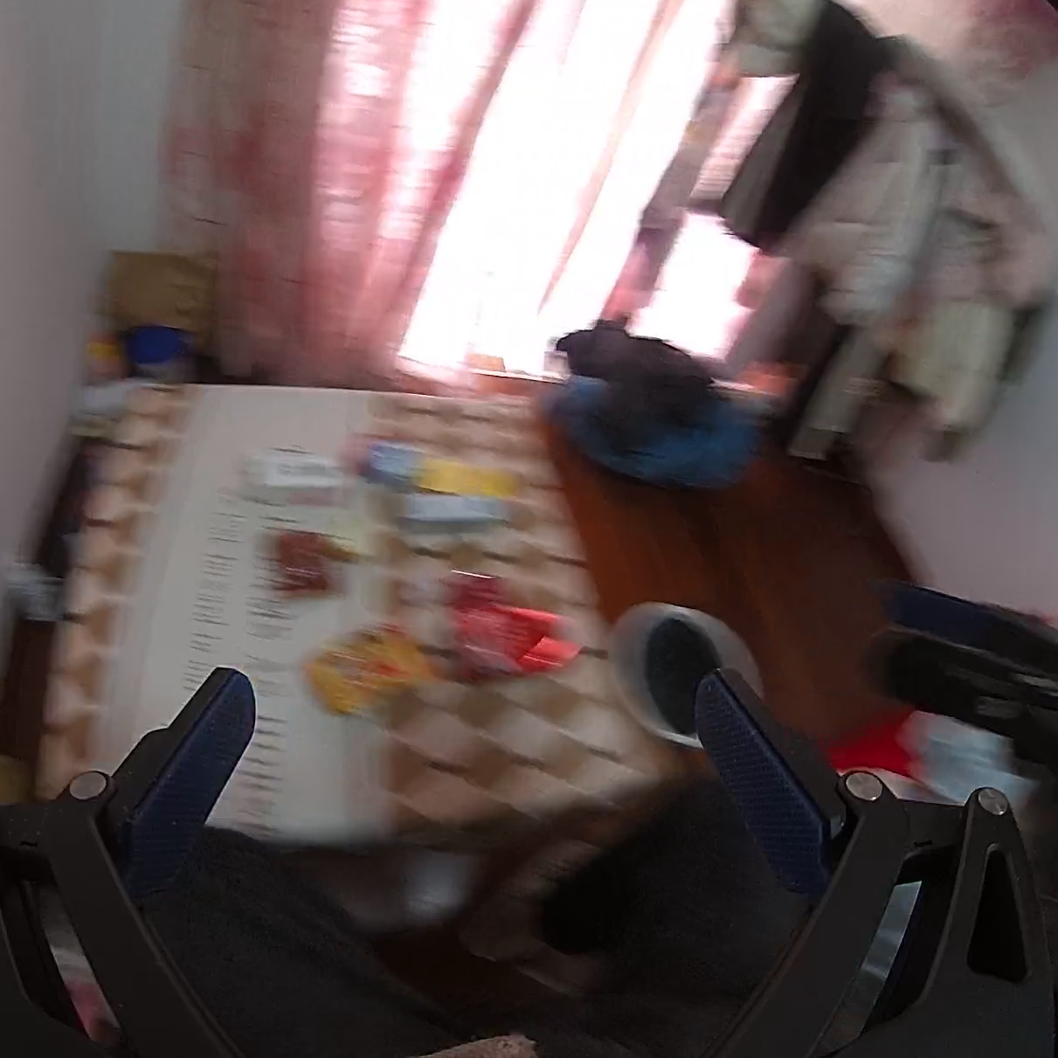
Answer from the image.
Jaw opening for the yellow wrapper at (369,666)? ~3 inches
